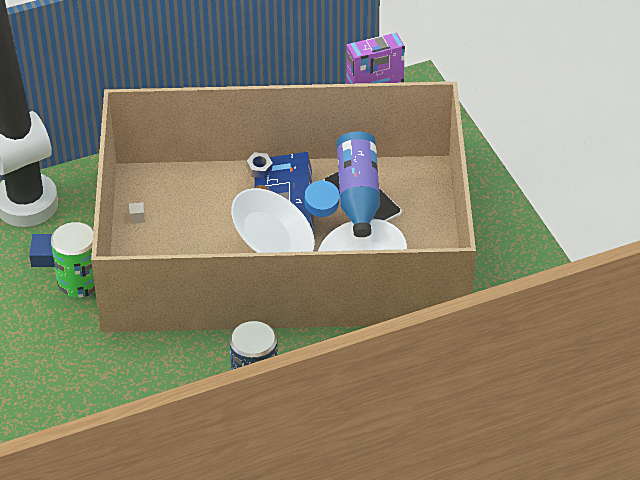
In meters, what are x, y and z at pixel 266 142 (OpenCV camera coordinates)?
(-0.093, -0.170, 3.422)

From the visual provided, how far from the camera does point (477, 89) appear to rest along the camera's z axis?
473.8 cm

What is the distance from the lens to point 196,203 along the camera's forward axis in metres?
3.378

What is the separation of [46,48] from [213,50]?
0.340 m

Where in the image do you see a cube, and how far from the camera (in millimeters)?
(136, 213), 3329 millimeters

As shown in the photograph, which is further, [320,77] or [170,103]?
[320,77]

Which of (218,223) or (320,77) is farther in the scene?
(320,77)

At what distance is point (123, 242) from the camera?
10.874ft

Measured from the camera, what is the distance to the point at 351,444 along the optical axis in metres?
2.653

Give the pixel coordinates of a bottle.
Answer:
(358,180)

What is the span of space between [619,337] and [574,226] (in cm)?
169.7

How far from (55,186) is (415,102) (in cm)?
63.5

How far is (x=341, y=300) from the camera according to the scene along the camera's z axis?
313.7 centimetres

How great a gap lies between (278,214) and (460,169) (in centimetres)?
31.1

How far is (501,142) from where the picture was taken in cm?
460.7

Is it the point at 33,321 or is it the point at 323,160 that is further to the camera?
the point at 323,160

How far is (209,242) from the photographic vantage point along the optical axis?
3.313 m

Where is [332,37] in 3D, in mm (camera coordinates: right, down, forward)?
(25, -399, 3867)

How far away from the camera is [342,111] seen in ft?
11.070
